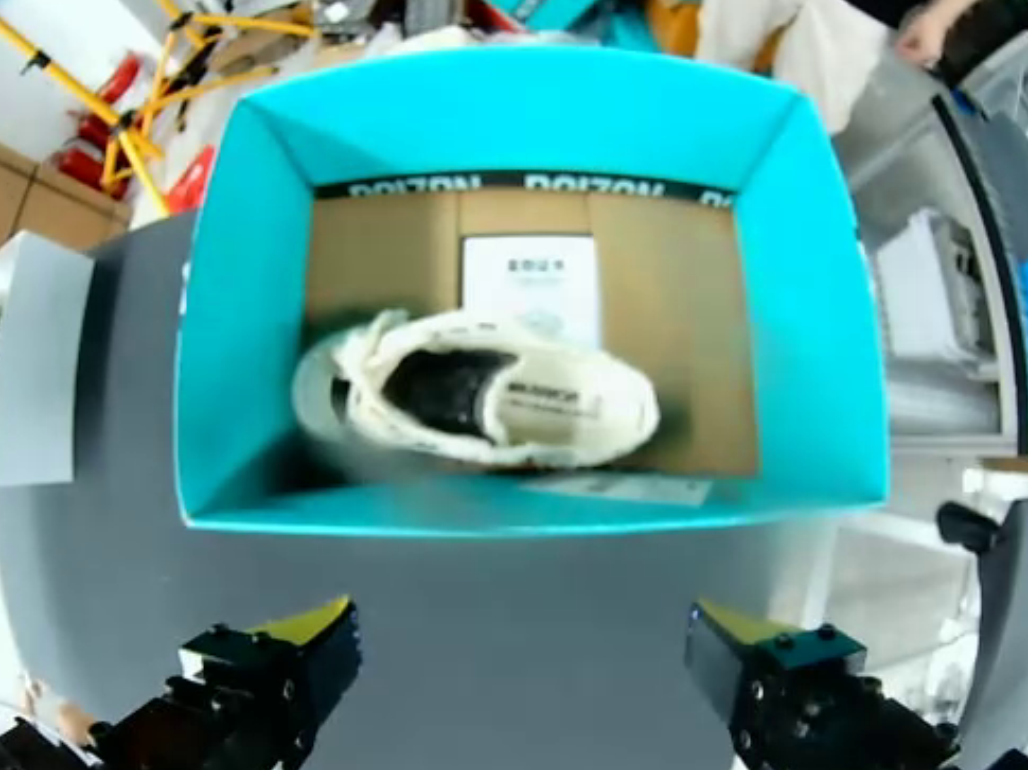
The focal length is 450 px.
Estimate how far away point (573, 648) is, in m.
0.351
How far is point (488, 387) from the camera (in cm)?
25.7
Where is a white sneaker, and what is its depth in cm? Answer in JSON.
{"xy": [456, 385], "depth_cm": 27.2}
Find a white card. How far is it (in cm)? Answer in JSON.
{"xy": [533, 278], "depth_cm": 34.5}
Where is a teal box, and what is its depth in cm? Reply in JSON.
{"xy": [306, 134], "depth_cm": 24.7}
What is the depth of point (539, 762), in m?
0.353
